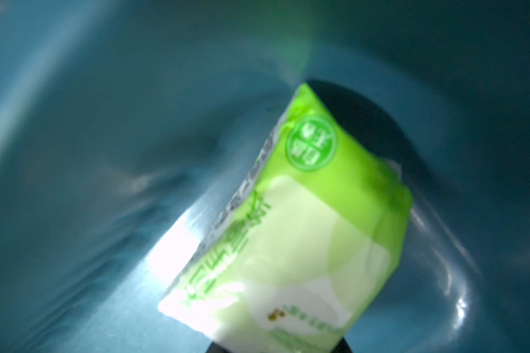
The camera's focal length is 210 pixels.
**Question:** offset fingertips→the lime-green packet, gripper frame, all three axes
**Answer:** 1.0 cm to the left, 3.8 cm up and 1.9 cm back, relative to the hand.

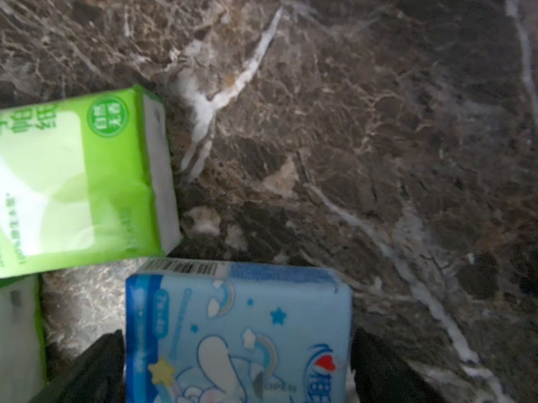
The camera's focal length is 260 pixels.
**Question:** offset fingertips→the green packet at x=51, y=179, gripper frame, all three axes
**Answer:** 5.7 cm to the left, 5.5 cm up and 1.1 cm forward, relative to the hand.

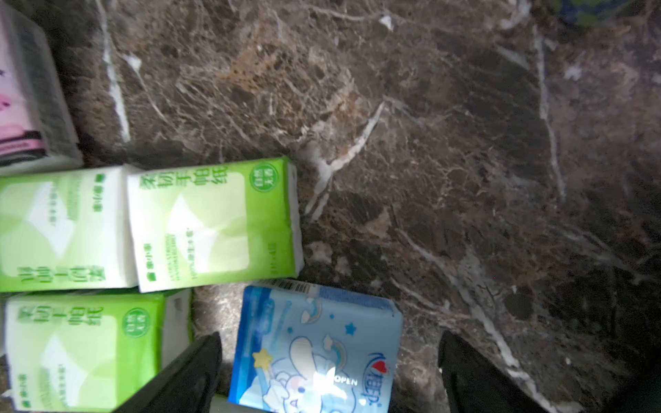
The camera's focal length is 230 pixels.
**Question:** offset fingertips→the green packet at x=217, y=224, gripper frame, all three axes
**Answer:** 4.8 cm to the left, 3.8 cm up and 2.4 cm forward, relative to the hand.

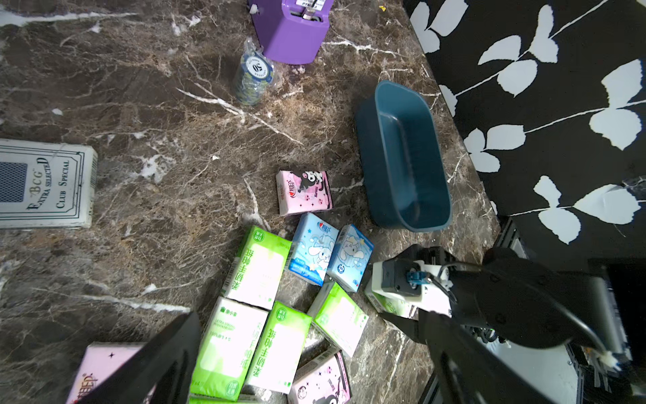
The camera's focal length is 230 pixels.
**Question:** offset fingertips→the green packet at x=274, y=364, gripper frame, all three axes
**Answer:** 4.4 cm to the left, 16.3 cm down and 7.3 cm forward, relative to the hand.

